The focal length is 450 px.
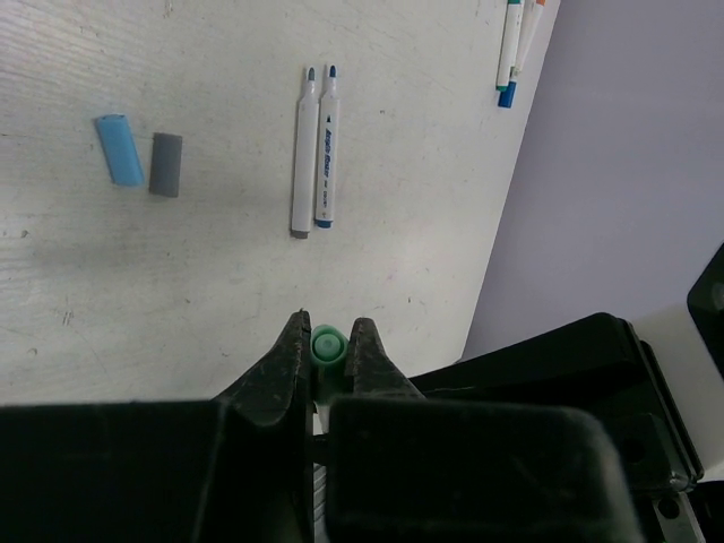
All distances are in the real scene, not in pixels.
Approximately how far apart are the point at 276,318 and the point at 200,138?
147 millimetres

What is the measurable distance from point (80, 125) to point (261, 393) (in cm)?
16.8

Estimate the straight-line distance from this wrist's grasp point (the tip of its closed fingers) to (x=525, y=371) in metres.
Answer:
0.075

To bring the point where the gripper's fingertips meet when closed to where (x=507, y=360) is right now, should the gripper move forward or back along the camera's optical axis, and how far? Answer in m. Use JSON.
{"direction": "forward", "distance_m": 0.022}

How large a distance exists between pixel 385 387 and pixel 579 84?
75.7 centimetres

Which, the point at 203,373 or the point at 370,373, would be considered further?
the point at 203,373

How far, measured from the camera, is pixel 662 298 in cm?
66.1

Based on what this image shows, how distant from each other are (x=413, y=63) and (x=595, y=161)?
0.444 meters

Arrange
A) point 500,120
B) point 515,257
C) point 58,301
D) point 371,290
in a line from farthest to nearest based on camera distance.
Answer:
point 515,257, point 500,120, point 371,290, point 58,301

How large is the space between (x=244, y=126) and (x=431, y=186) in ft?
0.881

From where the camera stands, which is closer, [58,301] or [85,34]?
[85,34]

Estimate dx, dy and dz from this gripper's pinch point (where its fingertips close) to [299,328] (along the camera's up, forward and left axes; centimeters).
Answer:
(0.2, -2.3, 1.0)

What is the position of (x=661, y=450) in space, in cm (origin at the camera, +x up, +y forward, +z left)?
(-5.3, 13.4, -9.4)

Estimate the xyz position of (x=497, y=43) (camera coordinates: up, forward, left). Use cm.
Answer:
(26.6, 50.4, -16.5)

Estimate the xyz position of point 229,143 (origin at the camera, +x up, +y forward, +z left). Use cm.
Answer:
(7.6, 25.2, 7.1)

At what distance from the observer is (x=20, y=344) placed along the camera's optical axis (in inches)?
7.70

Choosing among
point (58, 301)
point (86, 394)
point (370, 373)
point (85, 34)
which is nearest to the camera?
point (370, 373)

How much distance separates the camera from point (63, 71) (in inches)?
6.96

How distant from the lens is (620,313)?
2.279 feet

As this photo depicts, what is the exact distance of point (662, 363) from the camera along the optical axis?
0.163 m

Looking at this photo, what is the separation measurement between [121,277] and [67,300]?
27 mm

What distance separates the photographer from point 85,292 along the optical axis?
0.695ft

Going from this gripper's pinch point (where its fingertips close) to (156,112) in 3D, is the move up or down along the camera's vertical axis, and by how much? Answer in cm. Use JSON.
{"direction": "up", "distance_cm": 9.5}

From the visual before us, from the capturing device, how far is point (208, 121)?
0.238 metres

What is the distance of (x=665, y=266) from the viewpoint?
0.652 meters

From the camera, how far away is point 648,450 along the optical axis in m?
0.135

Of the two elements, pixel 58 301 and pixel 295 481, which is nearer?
pixel 295 481
